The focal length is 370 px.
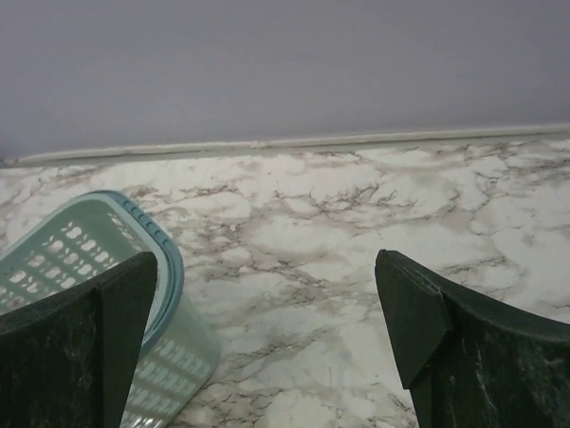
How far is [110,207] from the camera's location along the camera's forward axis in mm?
354

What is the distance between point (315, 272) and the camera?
0.458 metres

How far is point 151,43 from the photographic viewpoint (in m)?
0.521

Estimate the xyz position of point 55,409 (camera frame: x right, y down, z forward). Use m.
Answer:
(-0.050, 0.043, 0.081)

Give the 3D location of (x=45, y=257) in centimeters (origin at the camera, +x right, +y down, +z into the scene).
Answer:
(-24.7, 4.5, 37.9)

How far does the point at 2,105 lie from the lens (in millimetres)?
682

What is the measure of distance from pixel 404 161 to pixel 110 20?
45.1 cm

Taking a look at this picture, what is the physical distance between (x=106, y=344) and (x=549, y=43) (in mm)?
546

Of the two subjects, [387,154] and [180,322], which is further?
[387,154]

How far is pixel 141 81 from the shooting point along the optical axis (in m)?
0.581

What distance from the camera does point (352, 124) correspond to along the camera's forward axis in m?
0.586

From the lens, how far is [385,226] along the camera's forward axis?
18.72 inches

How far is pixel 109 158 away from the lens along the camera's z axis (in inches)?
27.65

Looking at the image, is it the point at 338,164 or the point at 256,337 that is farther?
the point at 338,164

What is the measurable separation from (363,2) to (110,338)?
0.454 metres

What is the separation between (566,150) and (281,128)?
15.80 inches

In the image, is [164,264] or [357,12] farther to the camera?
[357,12]

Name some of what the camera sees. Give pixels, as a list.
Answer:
- teal mesh basket [82,267]
